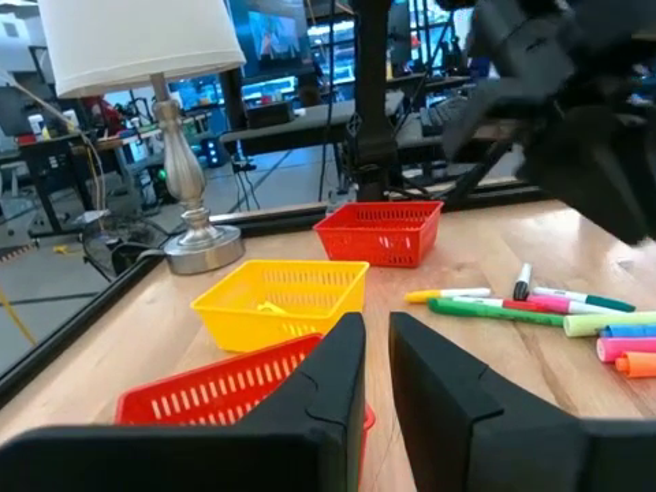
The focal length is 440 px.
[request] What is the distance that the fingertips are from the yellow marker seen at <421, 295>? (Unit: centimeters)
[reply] 38.4 centimeters
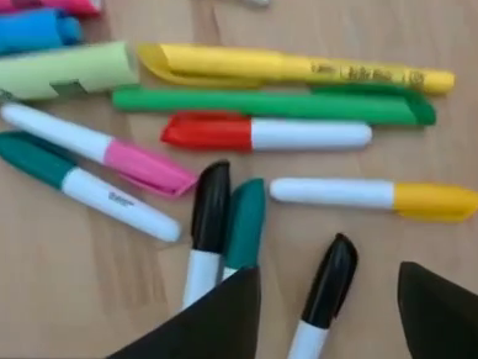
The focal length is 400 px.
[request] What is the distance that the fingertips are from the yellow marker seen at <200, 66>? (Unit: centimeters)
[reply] 10.9 centimeters
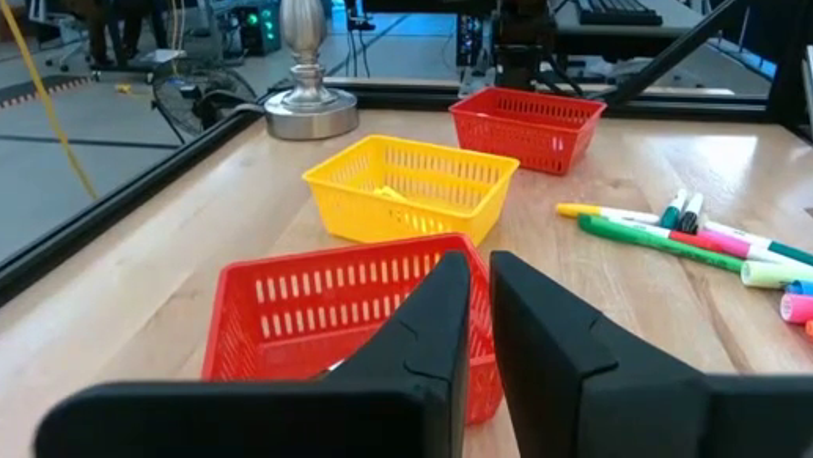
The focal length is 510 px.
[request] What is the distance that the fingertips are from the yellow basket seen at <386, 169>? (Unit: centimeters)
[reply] 40.4 centimeters
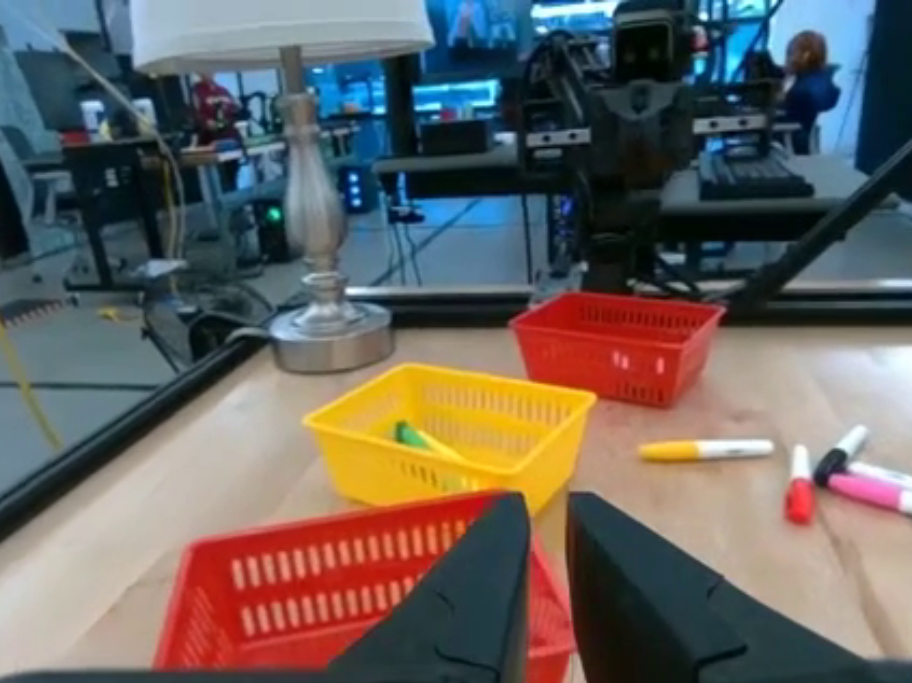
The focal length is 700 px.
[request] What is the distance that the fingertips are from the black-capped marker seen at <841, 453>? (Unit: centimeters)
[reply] 40.5 centimeters
